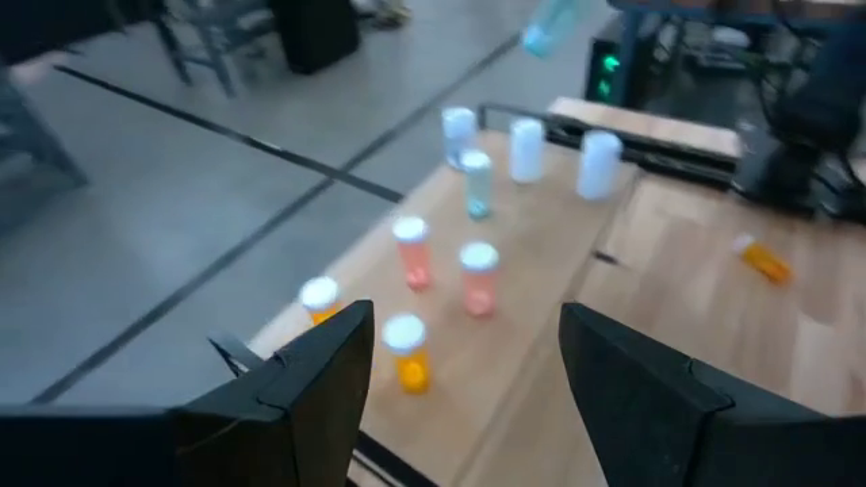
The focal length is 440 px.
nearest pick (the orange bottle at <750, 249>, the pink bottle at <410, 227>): pink bottle
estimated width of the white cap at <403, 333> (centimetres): 2.7
